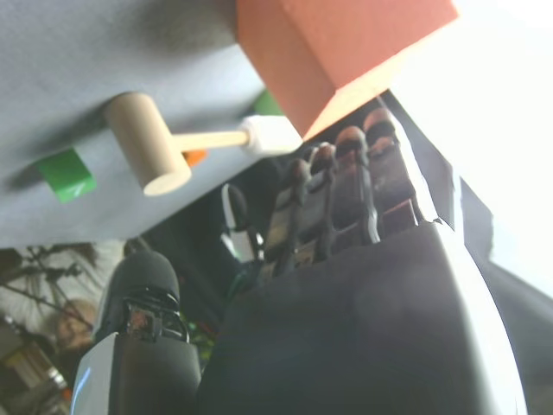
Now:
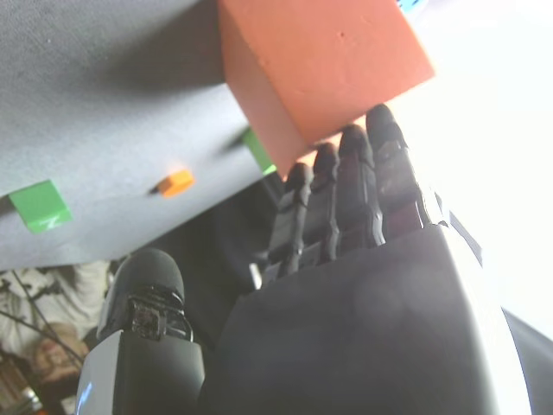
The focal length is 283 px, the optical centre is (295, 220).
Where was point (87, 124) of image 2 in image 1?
[109, 87]
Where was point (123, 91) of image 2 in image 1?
[144, 51]
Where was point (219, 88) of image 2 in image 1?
[232, 49]
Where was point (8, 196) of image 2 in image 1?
[35, 165]
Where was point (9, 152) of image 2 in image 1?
[36, 117]
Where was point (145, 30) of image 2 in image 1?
out of view
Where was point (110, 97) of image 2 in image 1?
[131, 57]
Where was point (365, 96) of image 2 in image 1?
[390, 41]
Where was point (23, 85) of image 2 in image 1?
[51, 42]
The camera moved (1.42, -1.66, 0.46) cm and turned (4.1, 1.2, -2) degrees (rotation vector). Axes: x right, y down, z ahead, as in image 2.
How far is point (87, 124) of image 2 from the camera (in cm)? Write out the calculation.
In image 1: (109, 87)
Lens distortion: small
Corrected for the turn = (109, 87) rotated by (-4.1, -1.2, 2) degrees = (111, 103)
Disparity in x = 111 - 87 = 24 px
Pixels from centre = 111 - 295 = -184 px
Depth = (focal length × move right - pixels from centre × move ahead) / disparity = (283 × 1.42 - (-184) × 0.46) / 24 = (401.86 - (-84.64)) / 24 = 486.5 / 24 = 20.3 cm
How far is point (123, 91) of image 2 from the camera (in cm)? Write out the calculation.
In image 1: (144, 51)
Lens distortion: small
Corrected for the turn = (144, 51) rotated by (-4.1, -1.2, 2) degrees = (148, 71)
Disparity in x = 148 - 123 = 25 px
Pixels from centre = 148 - 295 = -147 px
Depth = (focal length × move right - pixels from centre × move ahead) / disparity = (283 × 1.42 - (-147) × 0.46) / 25 = (401.86 - (-67.62)) / 25 = 469.48 / 25 = 18.8 cm
